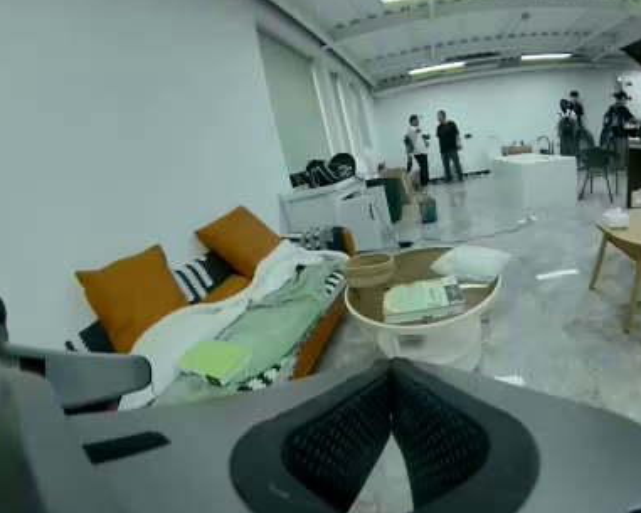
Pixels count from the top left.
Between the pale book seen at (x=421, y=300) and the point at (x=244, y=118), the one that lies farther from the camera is the point at (x=244, y=118).
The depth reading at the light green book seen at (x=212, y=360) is 82 centimetres.
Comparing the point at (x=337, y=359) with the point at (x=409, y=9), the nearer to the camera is the point at (x=337, y=359).
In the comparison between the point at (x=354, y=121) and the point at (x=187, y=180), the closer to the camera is the point at (x=187, y=180).
